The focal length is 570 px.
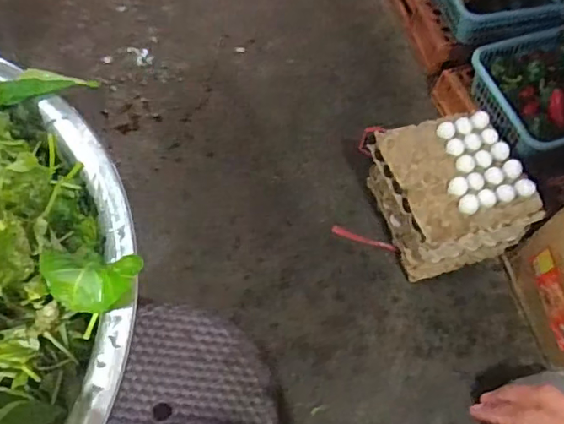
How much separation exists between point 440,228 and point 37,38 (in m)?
1.28

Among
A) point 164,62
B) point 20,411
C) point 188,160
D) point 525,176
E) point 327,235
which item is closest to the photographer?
point 20,411

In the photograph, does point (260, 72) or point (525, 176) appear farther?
point (260, 72)

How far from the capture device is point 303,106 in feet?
5.06

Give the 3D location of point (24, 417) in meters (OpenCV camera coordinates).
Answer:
(-0.203, 0.162, 0.447)

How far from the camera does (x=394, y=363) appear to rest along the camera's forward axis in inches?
48.97

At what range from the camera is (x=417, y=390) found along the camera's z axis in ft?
4.00

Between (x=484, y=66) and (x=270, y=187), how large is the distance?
584mm

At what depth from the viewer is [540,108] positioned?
3.963 feet

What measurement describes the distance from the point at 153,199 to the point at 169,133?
0.664 ft

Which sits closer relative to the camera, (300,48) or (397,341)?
(397,341)

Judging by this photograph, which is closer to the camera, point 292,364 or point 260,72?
point 292,364

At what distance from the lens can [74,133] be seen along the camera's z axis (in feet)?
1.61

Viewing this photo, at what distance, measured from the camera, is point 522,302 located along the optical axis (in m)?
1.28

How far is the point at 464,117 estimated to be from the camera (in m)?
1.28

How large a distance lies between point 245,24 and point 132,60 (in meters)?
0.35

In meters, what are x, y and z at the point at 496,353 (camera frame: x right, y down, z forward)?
(0.460, 0.303, 1.221)

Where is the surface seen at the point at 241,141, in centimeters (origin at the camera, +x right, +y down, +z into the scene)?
(-10.8, -18.8, 151.5)

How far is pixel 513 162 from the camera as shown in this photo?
4.021 feet

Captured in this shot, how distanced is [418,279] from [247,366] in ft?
2.02

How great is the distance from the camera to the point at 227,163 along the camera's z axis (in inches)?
58.52

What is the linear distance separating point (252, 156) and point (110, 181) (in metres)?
1.01

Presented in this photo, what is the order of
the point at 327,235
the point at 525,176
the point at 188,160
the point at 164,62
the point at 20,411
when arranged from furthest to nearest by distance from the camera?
the point at 164,62
the point at 188,160
the point at 327,235
the point at 525,176
the point at 20,411
